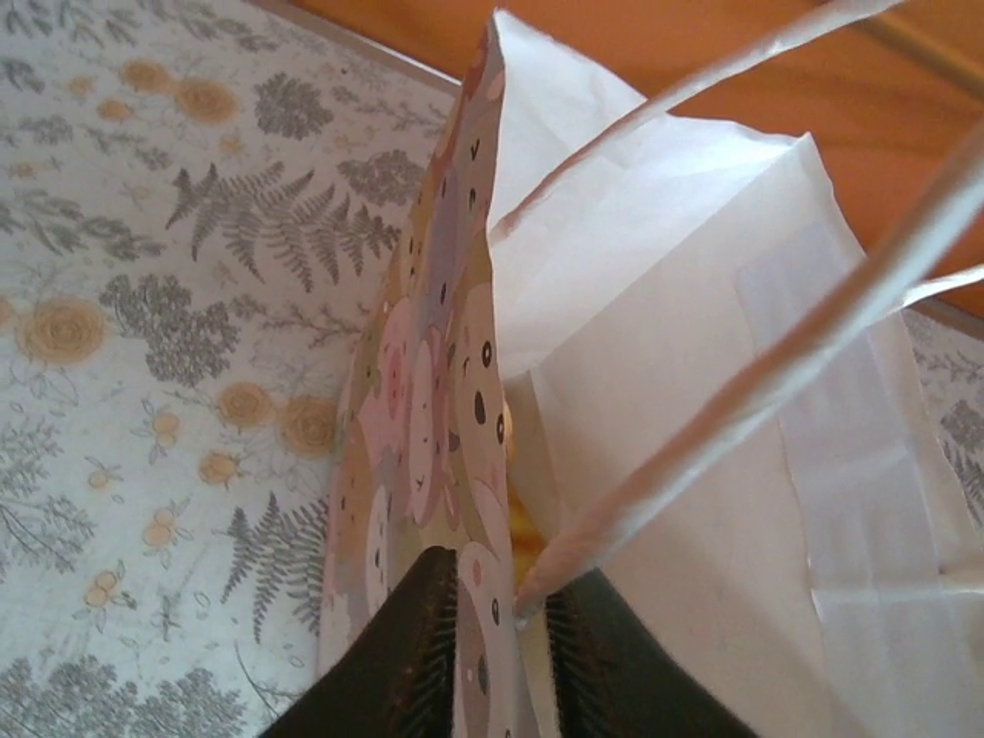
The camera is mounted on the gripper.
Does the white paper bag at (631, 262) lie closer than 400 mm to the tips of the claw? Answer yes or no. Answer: yes
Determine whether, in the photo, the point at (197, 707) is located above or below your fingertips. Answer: below
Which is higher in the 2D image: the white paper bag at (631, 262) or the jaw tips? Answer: the white paper bag at (631, 262)
